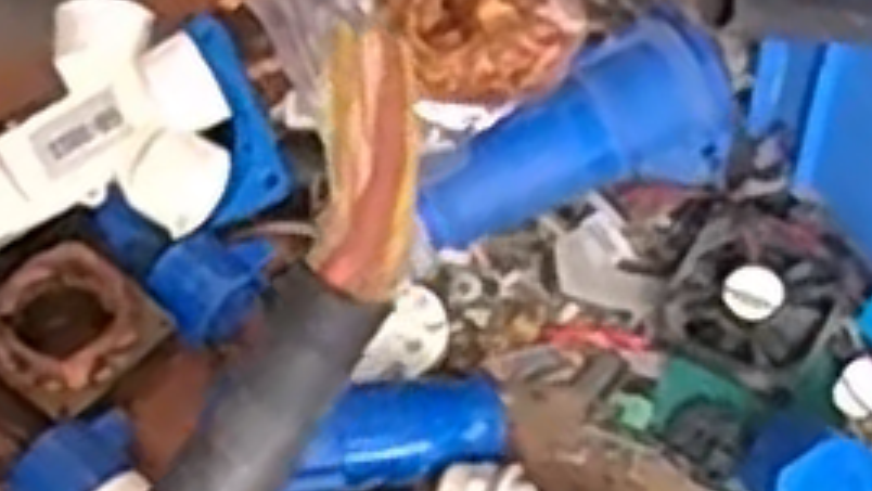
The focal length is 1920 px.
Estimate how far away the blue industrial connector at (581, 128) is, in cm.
101.1
